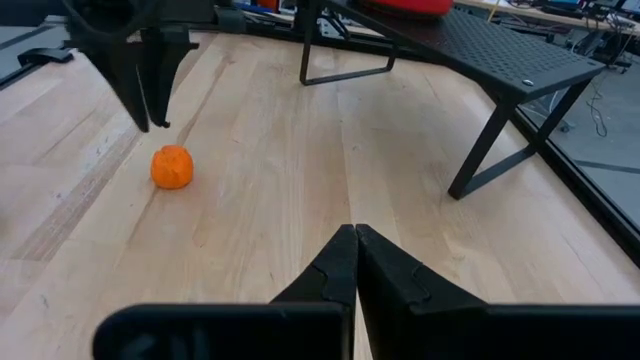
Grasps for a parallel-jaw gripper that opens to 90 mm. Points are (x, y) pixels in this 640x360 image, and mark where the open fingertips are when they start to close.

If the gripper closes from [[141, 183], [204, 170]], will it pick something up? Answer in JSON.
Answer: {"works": true}

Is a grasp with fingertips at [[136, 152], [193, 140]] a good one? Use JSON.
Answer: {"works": false, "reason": "misses"}

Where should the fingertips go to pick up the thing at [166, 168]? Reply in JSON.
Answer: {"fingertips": [[143, 172], [203, 177]]}

